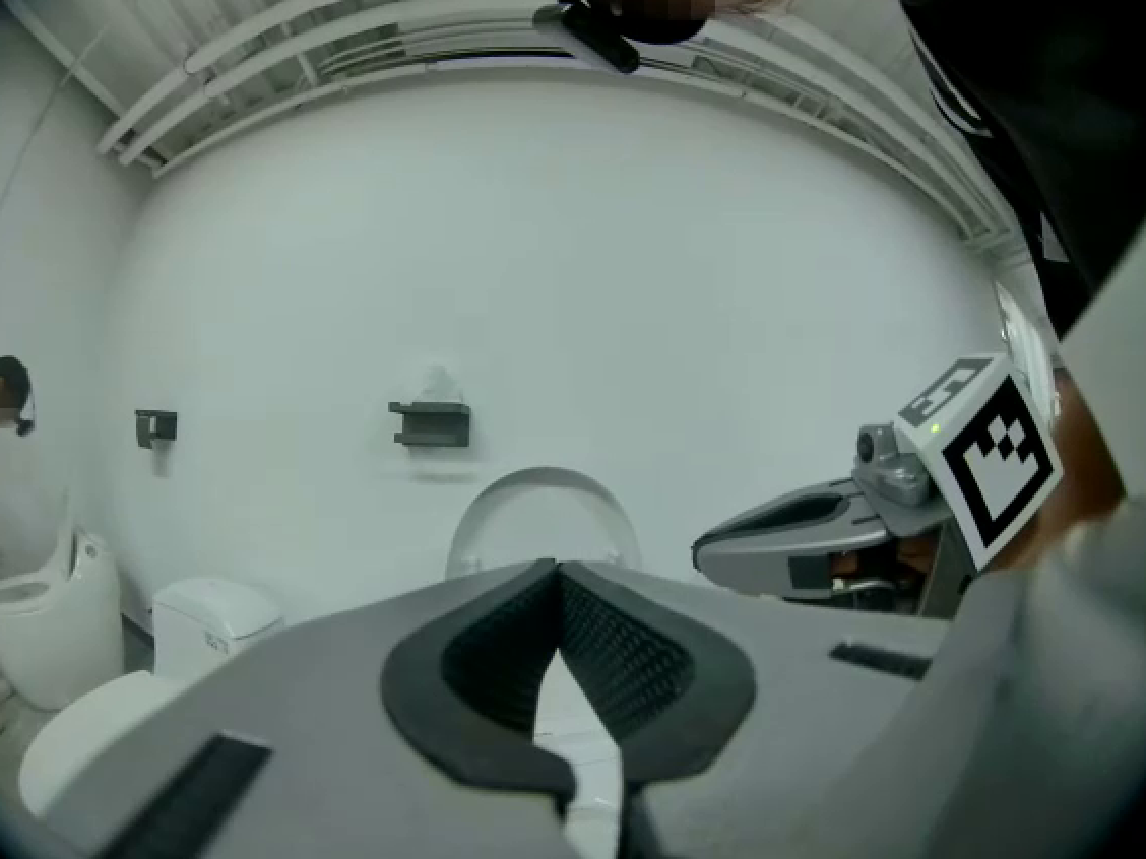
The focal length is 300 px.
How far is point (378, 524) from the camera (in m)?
0.722
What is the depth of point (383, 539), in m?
0.719
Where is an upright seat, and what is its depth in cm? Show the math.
Location: (543, 510)
Edge pixels: (458, 524), (627, 513)
Size in the image = sqrt((627 - 458)^2 + (524 - 513)^2) = 169 px
Actual size: about 31.5 cm
Distance = focal length * actual size / size in the image = 300 * 31.5 / 169 = 55.9 cm
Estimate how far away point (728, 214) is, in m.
0.884
